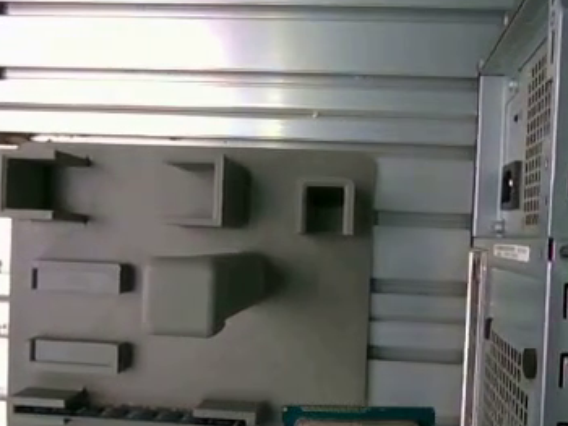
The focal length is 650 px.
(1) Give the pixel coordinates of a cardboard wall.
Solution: not found
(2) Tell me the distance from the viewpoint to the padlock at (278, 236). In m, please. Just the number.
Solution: no padlock in view
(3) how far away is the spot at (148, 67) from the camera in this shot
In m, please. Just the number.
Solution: 0.400
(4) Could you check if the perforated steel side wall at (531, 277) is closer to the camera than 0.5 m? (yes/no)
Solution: yes
